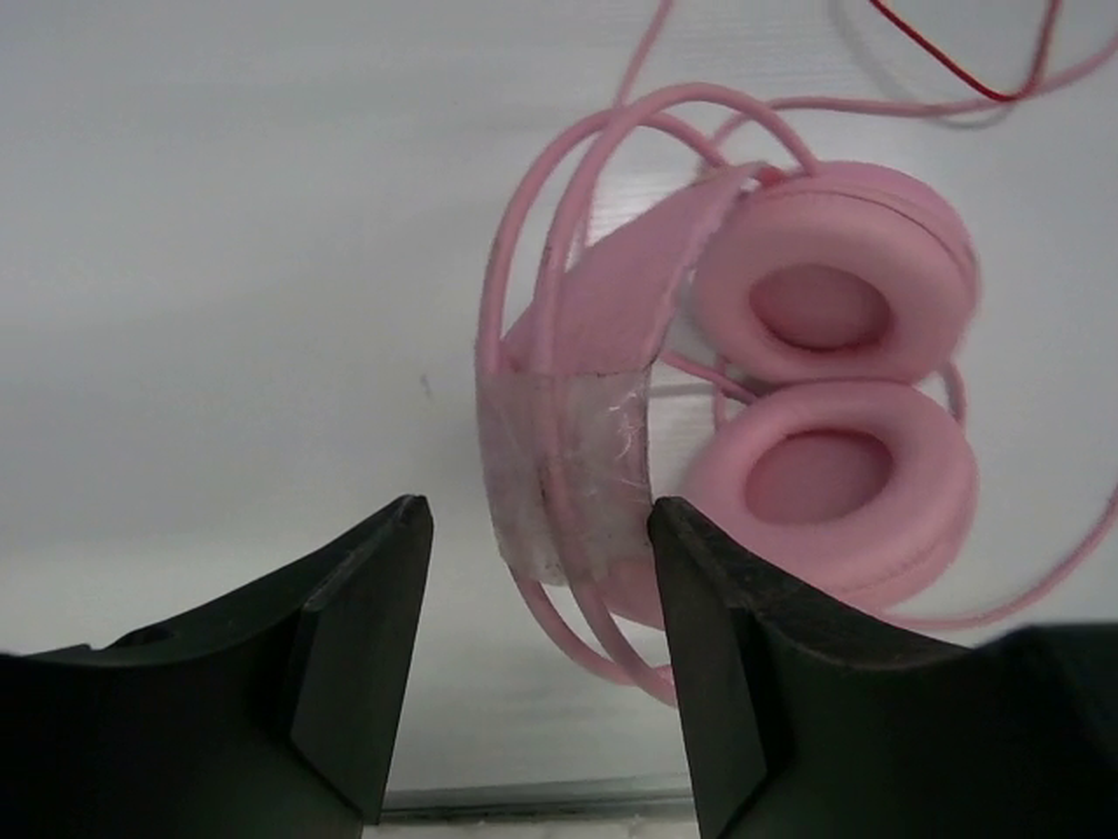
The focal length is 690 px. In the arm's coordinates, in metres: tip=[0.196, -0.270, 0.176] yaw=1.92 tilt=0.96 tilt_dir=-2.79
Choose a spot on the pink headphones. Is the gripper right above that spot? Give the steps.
Pink headphones: pixel (835, 312)
Going straight down, the gripper lands at: (537, 503)
Error right in the image ≈ 0.109 m
Error up in the image ≈ 0.068 m
Image right, in the arm's axes = (cos(yaw), sin(yaw)) = (cos(1.92), sin(1.92)) = (-0.342, 0.940)
Image up, in the arm's axes = (-sin(yaw), cos(yaw)) = (-0.940, -0.342)
Move = error right × image right + error up × image up = 0.109 × (-0.342, 0.940) + 0.068 × (-0.940, -0.342) = (-0.101, 0.079) m
New position = tip + move = (0.196, -0.270) + (-0.101, 0.079) = (0.095, -0.191) m
Length of the move = √((-0.101)² + 0.079²) = 0.128 m
Lined up (within 0.02 m)? 0.128 ≥ 0.02, so no
